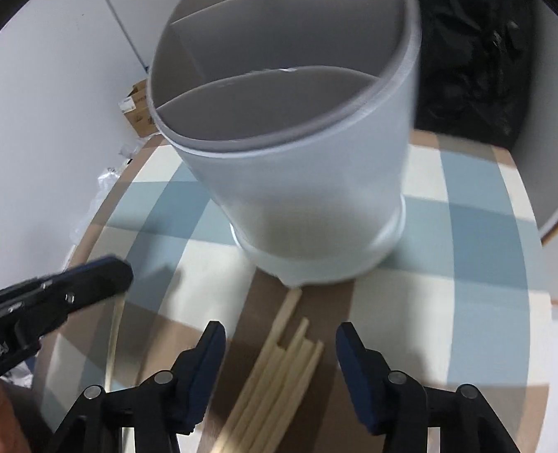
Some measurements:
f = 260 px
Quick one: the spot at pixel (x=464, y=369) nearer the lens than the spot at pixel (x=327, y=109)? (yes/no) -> no
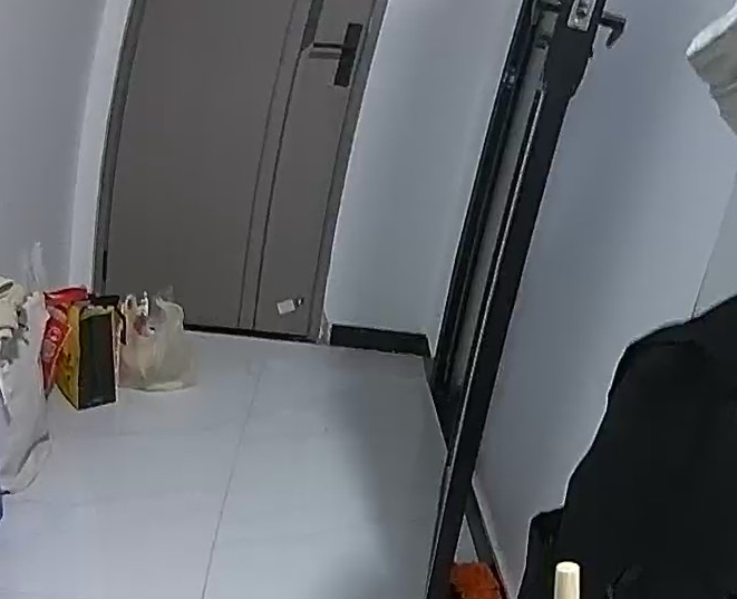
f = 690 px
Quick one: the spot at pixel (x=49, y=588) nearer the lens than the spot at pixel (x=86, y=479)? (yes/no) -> yes
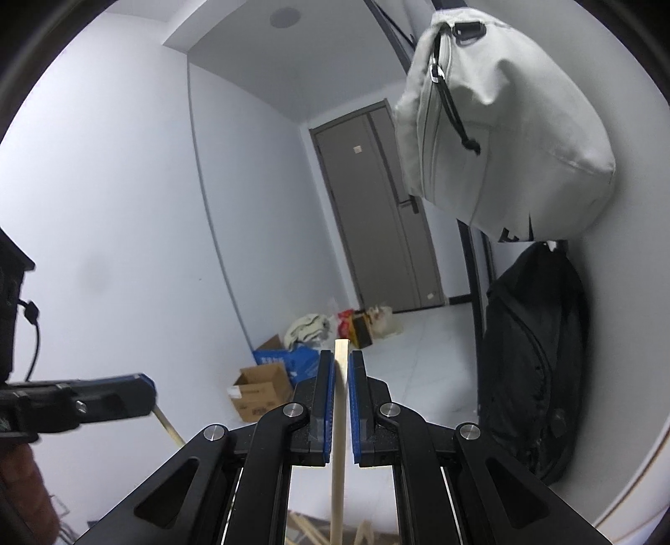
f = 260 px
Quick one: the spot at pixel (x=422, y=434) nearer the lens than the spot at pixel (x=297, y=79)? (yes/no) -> yes
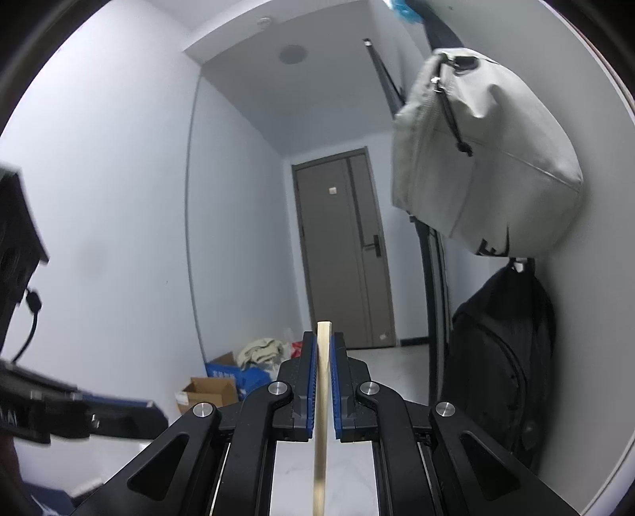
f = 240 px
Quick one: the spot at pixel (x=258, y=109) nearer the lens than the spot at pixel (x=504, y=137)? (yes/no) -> no
